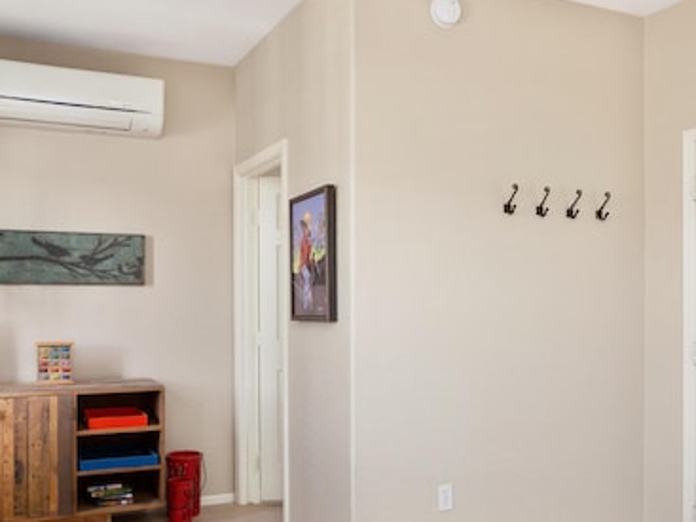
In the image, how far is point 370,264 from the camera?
322 cm

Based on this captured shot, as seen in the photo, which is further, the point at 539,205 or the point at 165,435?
the point at 165,435

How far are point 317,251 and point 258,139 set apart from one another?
1.14m

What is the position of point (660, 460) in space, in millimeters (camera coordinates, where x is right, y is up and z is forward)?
(1556, -990, 3730)

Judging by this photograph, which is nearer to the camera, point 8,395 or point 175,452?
point 8,395

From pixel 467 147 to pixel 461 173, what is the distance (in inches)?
4.9

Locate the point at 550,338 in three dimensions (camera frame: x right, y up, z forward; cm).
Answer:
(96, -37, 360)

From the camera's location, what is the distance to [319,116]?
3.54 meters

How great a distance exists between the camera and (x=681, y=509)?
3.59 meters

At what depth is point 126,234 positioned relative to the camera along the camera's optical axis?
176 inches

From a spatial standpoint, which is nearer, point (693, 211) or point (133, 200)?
point (693, 211)

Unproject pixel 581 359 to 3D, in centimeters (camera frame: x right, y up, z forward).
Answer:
(113, -48, 367)

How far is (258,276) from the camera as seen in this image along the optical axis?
4.73 meters

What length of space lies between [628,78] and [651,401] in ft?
5.33

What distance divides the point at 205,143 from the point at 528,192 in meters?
2.07

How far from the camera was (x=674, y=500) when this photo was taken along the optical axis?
3638 millimetres

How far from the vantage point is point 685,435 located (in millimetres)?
3593

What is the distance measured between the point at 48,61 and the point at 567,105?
9.27 feet

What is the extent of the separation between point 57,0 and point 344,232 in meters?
1.86

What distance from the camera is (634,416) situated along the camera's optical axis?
12.5 ft

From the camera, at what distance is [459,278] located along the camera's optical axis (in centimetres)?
339
